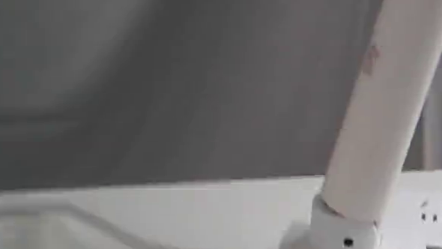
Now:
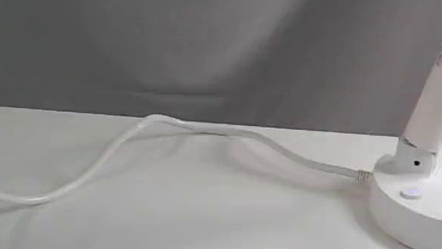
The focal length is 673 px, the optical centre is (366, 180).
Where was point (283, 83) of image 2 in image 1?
[151, 95]
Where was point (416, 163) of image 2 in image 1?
[348, 242]
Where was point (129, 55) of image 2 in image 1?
out of view
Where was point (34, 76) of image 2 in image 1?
out of view
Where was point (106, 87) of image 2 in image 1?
out of view
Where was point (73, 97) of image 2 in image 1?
out of view
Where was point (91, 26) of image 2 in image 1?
out of view
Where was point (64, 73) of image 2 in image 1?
out of view
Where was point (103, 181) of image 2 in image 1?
out of view
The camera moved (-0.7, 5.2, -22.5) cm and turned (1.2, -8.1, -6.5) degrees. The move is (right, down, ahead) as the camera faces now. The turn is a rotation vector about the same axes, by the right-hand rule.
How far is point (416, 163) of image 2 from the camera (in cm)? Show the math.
Match in image 1: (348, 242)
Lens distortion: small
With the camera's turn undone = (348, 242) rotated by (-1.2, 8.1, 6.5) degrees = (436, 260)
Parallax in y = 260 - 163 = 97 px
Pixels from centre = 260 - 180 = 80 px
Depth = (focal length * move down - pixels from centre * move ahead) / parallax = (673 * 5.2 - 80 * (-22.5)) / 97 = (3499.6 - (-1800)) / 97 = 5299.6 / 97 = 54.6 cm
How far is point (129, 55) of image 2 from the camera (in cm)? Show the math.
Match in image 1: out of view, so can't triangulate
Estimated depth: about 139.1 cm
